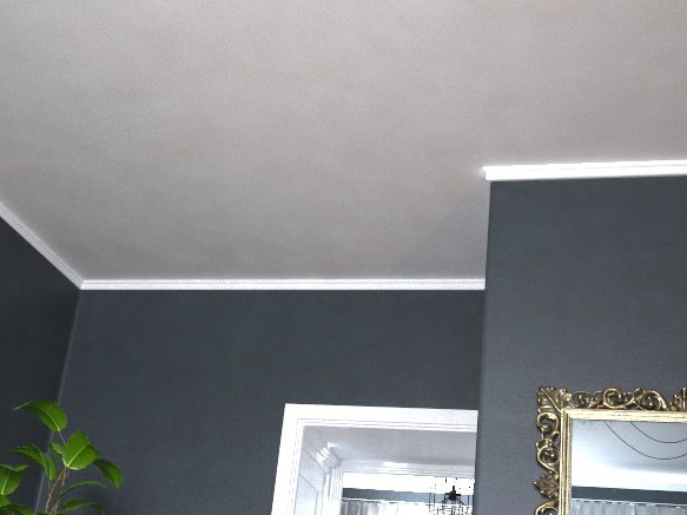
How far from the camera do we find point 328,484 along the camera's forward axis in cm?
613

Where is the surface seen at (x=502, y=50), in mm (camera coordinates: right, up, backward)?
(557, 728, -3769)

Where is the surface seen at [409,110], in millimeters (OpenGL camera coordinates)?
(256, 576, -4164)

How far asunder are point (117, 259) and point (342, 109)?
211 centimetres

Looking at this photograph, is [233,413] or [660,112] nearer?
[660,112]

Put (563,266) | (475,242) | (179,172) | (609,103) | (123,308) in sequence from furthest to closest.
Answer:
1. (123,308)
2. (475,242)
3. (179,172)
4. (563,266)
5. (609,103)

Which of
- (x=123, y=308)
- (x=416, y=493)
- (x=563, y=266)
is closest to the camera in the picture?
(x=563, y=266)

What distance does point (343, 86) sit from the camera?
406cm

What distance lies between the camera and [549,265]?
4275 millimetres

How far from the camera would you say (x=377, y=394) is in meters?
5.41

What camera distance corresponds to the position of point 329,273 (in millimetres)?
5667

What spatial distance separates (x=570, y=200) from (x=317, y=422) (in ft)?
6.00

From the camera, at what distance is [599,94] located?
3959 mm

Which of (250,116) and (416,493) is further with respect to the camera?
(416,493)

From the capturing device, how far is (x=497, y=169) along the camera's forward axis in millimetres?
4485

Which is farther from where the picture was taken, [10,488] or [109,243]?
[109,243]

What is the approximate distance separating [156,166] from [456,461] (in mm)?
2496

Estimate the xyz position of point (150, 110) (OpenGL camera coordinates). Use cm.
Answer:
(-80, 61, -434)

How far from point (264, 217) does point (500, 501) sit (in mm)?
1918

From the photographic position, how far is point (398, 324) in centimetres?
555

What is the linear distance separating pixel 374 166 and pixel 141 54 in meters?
1.14

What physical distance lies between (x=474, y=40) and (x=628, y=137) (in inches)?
33.6

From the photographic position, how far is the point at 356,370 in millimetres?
5490
